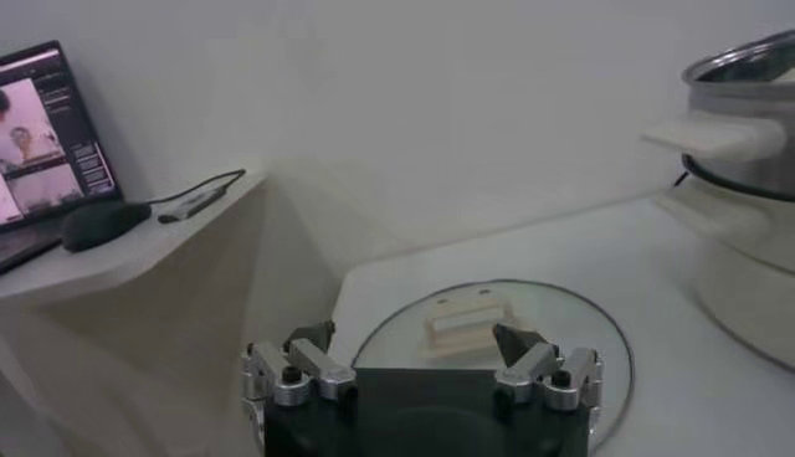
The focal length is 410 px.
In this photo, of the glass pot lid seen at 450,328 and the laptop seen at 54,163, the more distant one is the laptop.
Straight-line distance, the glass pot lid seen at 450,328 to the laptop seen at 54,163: 0.645 metres.
